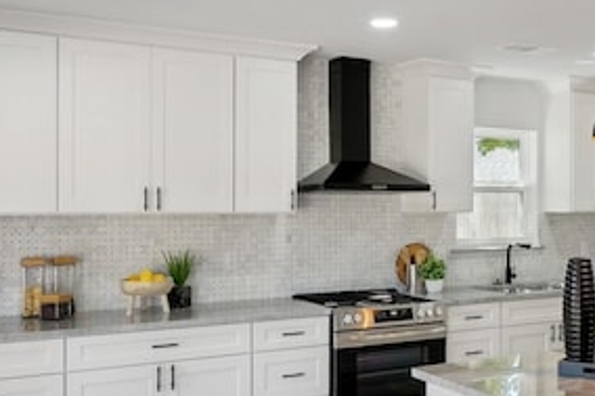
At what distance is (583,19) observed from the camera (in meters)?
3.72

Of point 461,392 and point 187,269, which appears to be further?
point 187,269

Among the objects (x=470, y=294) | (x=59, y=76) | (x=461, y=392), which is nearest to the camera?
(x=461, y=392)

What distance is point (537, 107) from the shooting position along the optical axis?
578cm

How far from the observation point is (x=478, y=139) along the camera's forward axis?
563cm

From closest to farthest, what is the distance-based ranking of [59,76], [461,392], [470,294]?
[461,392], [59,76], [470,294]

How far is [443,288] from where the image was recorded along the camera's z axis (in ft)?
17.3

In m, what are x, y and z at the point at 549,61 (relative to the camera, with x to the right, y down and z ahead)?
(1.68, -0.91, 4.90)

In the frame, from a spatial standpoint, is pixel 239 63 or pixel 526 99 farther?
pixel 526 99

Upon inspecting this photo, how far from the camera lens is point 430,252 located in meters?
5.31

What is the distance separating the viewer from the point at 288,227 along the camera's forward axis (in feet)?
16.3

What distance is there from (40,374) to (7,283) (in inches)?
28.0

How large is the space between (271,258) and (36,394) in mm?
1608

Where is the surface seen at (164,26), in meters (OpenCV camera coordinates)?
(-0.68, -0.91, 4.21)

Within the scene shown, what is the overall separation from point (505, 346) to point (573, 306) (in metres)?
2.44

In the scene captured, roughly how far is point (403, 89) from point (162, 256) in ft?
6.29

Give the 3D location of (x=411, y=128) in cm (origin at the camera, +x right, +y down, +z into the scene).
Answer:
(78, -47, 508)

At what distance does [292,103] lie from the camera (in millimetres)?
4658

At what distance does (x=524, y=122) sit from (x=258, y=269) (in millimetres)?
2405

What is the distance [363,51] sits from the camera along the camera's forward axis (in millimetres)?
4711

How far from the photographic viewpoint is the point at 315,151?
5.05 meters

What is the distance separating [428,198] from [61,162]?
7.36ft

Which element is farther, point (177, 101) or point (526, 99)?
point (526, 99)
